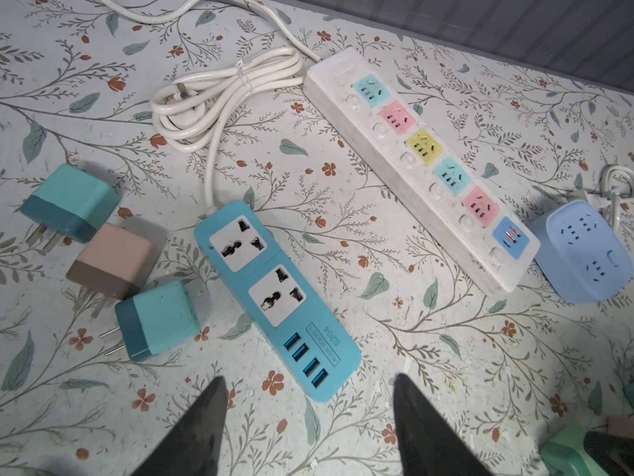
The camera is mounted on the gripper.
The photo places the teal plug at (69,206) at a depth of 193 mm.
In camera coordinates, the blue power strip at (275,288) has a depth of 208 mm.
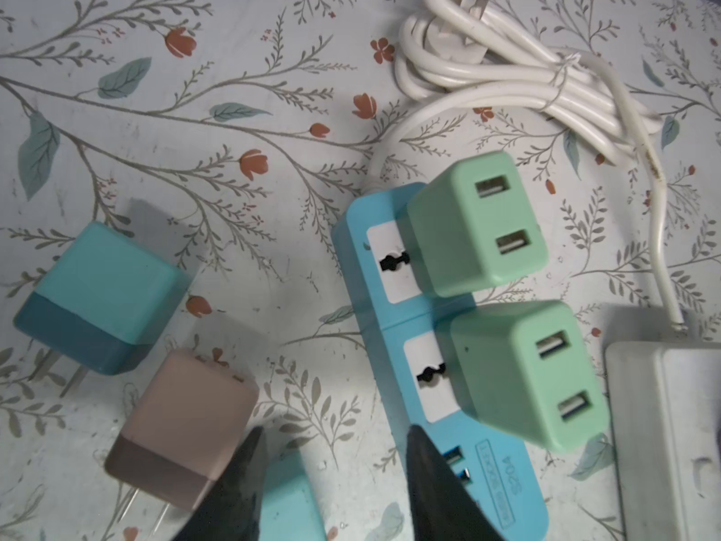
The photo places the point at (98,338) at a depth of 106 mm.
In camera coordinates, the teal plug at (99,291) has a depth of 108 mm.
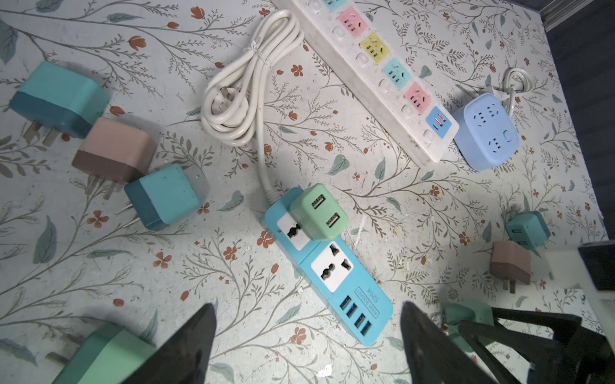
The photo places the free white socket at (331,265) at a depth of 216 mm.
In camera coordinates, the bright blue power strip at (375,315) has a depth of 214 mm.
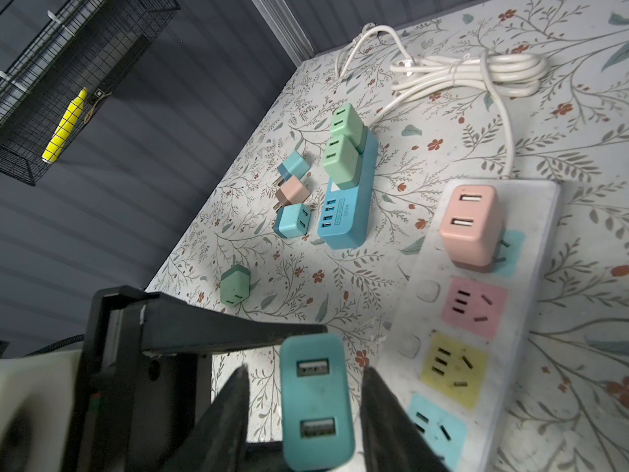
The photo places the floral mat at (594,122) at a depth of 226 mm.
In camera coordinates, the point at (460,387) has a depth of 173 mm.
